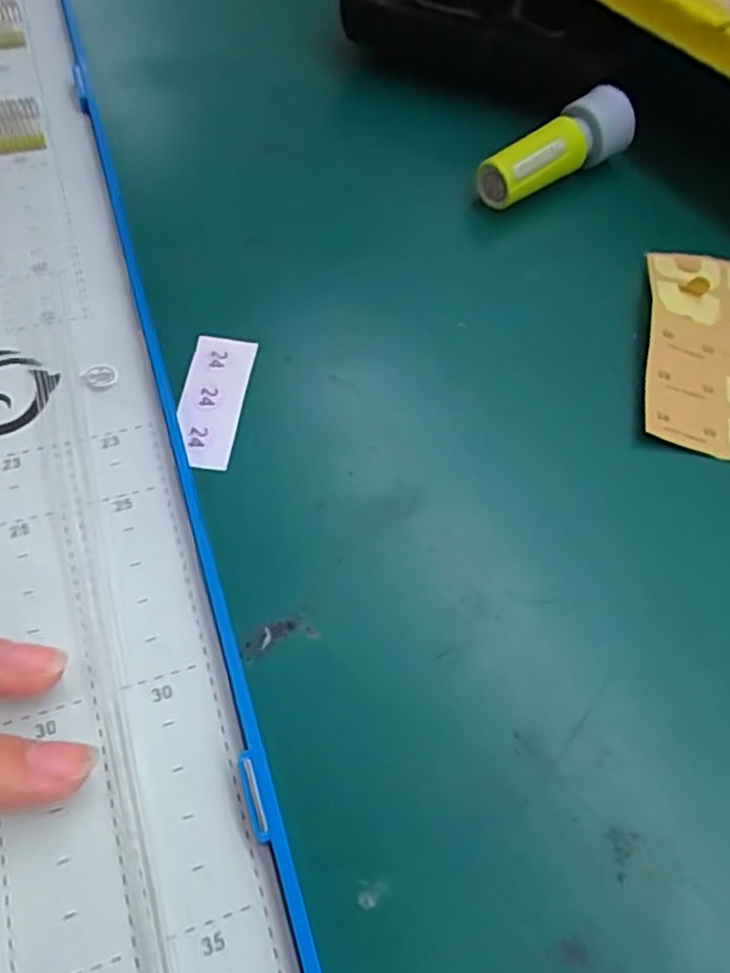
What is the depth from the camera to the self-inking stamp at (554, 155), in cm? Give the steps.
Edges: (479, 201), (631, 106)
Actual size parallel to the image plane ≈ 6.5 cm
Size in the image = √((631 - 479)² + (201 - 106)²) = 179 px
Focal length ≈ 700 px
Depth = focal length · actual size / size in the image = 700 · 6.5 / 179 = 25.4 cm
